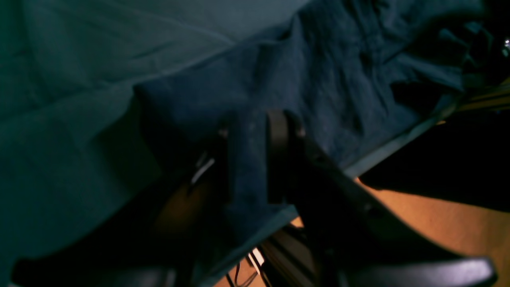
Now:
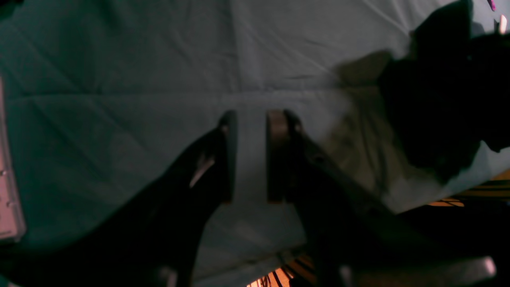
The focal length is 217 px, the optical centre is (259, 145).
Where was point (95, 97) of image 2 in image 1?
out of view
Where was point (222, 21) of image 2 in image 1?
out of view
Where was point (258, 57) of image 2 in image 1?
[69, 39]
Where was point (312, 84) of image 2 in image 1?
[173, 57]
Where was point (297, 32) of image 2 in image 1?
out of view
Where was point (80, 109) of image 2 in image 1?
out of view
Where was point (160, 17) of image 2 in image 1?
out of view
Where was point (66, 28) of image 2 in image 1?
out of view
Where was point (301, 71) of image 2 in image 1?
[150, 42]
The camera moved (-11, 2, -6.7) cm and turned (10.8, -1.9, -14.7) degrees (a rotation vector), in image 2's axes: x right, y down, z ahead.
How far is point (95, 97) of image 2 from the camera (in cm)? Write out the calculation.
In image 1: out of view, so can't triangulate
Estimated depth: about 18.3 cm
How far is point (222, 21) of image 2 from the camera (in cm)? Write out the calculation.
In image 1: out of view, so can't triangulate
Estimated depth: about 23.1 cm
